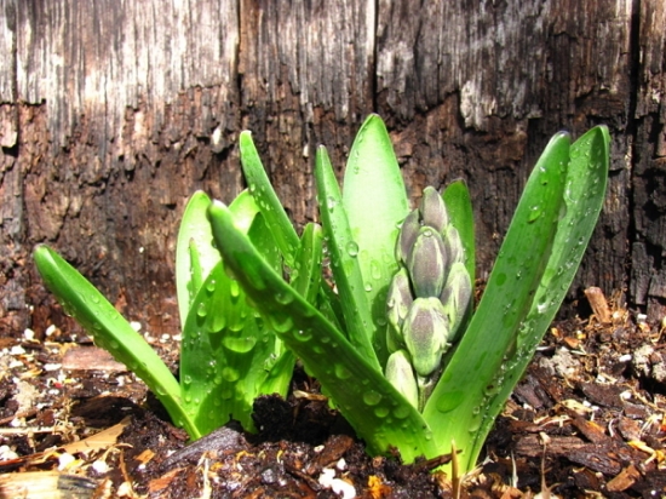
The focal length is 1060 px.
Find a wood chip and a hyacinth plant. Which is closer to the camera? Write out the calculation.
Wood chip: pixel (91, 360), depth ≈ 45.2 cm
Hyacinth plant: pixel (369, 304), depth ≈ 35.9 cm
Comparison: 35.9 < 45.2
Answer: hyacinth plant
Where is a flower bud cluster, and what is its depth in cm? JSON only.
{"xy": [424, 298], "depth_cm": 33.1}
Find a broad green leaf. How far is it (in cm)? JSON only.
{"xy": [558, 262], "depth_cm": 33.0}
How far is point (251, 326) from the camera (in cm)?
35.1
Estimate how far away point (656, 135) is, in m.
0.41
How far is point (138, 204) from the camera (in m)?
0.48
